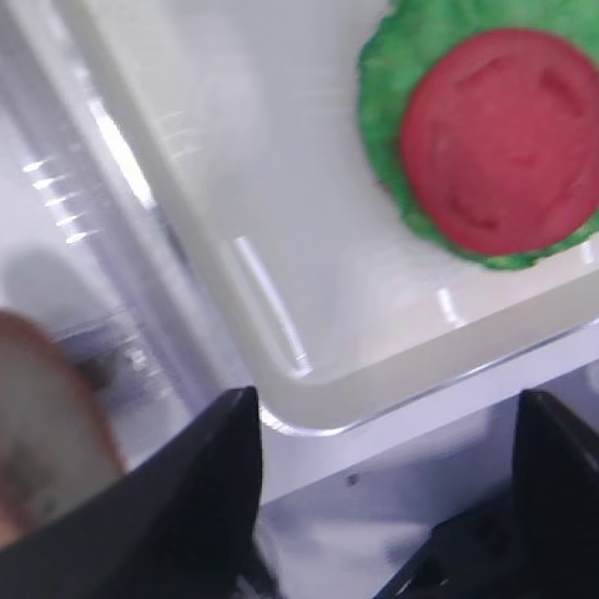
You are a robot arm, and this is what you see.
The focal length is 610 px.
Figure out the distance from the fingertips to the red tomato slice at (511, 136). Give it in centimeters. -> Approximately 12.8 cm
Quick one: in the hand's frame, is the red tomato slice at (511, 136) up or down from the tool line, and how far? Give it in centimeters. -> Up by 3.6 cm
